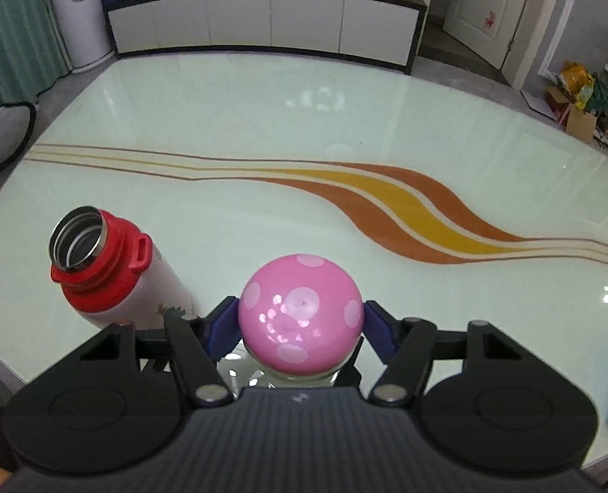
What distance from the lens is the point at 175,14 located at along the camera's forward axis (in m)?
1.498

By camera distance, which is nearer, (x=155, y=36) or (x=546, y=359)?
(x=546, y=359)

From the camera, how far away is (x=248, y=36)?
1.606m

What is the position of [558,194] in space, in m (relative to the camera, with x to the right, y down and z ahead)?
(0.478, -0.094, 0.412)

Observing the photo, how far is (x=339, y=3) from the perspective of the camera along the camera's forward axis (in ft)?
4.400

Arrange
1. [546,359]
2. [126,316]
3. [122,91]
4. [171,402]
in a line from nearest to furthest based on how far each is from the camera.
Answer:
[171,402], [126,316], [546,359], [122,91]

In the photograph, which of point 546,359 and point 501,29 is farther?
point 501,29

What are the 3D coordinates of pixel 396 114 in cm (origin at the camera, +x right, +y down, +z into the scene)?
(18.3, -26.0, 53.8)

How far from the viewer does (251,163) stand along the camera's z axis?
1.438 ft

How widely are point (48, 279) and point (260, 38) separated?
1907mm

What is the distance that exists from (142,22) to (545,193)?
251.2cm

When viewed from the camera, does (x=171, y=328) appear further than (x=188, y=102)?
No

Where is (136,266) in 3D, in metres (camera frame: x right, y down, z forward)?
(-0.112, 0.014, 0.181)

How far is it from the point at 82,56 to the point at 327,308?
2664mm

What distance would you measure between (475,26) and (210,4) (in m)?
2.200

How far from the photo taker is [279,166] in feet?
1.418

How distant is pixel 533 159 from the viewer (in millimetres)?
473

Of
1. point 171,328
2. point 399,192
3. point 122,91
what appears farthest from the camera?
point 122,91

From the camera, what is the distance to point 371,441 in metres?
0.044

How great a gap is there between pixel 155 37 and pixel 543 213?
8.035 feet

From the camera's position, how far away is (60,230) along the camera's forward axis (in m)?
0.167

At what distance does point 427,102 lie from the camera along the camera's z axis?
585 millimetres

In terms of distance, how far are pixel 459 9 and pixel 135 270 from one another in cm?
329.6
